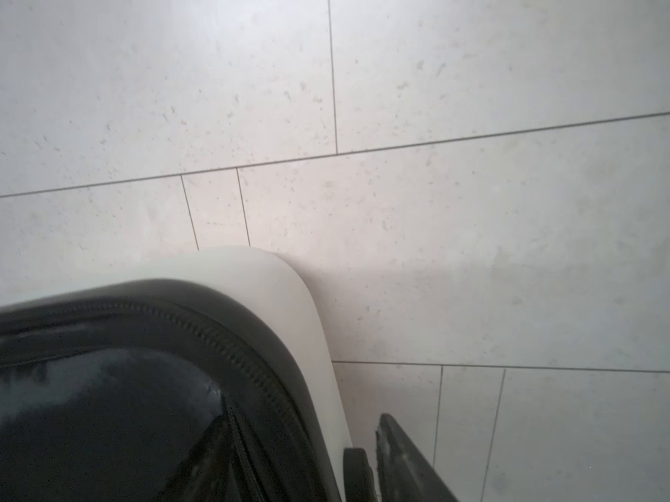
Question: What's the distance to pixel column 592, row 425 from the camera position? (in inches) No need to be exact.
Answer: 8 in.

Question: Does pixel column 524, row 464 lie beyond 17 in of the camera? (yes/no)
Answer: no

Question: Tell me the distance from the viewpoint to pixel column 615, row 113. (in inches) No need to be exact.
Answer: Depth: 6 in.

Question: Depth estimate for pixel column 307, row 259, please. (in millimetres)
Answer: Pixel column 307, row 259 sits about 178 mm away.

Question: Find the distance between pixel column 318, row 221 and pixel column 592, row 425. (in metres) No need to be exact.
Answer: Estimated: 0.22 m.

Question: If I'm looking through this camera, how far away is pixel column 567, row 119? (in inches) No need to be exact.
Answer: 6 in from the camera.

